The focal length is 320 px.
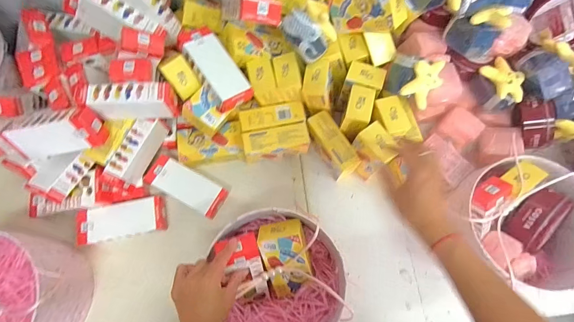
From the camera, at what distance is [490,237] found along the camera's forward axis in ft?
1.86

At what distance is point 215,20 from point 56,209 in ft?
1.55

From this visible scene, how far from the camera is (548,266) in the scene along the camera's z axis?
1.868 feet

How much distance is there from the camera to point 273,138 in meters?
0.64

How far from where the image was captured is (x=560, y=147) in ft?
2.33

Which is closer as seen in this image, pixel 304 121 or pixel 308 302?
pixel 308 302

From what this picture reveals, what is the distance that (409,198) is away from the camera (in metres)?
0.44

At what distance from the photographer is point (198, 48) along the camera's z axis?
22.94 inches

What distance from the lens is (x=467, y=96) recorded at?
0.67m

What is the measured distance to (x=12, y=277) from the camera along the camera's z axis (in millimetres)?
546

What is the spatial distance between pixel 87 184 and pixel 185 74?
286 millimetres

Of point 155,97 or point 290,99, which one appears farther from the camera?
point 290,99

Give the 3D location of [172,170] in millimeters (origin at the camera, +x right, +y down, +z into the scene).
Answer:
(-236, 20, 652)

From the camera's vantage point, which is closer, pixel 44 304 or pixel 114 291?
pixel 44 304

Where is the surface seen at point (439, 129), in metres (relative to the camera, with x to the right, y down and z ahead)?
(0.322, -0.066, 0.670)

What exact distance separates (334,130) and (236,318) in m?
0.38

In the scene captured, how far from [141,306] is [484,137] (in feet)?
2.63

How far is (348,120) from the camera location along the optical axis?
1.954 ft

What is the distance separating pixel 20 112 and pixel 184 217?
0.36 meters

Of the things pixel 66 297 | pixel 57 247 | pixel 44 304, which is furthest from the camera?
pixel 57 247

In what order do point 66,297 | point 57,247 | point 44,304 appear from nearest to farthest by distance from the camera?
point 44,304 → point 66,297 → point 57,247

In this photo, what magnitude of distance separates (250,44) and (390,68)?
0.897 ft

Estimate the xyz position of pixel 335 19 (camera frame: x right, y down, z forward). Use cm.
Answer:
(9.6, -27.7, 62.0)
